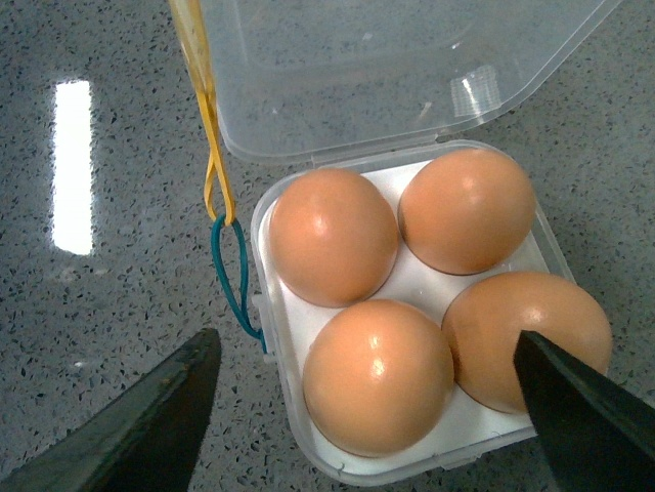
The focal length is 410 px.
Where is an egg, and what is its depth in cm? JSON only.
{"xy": [379, 364], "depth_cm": 10.2}
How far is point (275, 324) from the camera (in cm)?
12.8
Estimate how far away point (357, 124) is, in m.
0.20
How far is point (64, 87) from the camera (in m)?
0.19
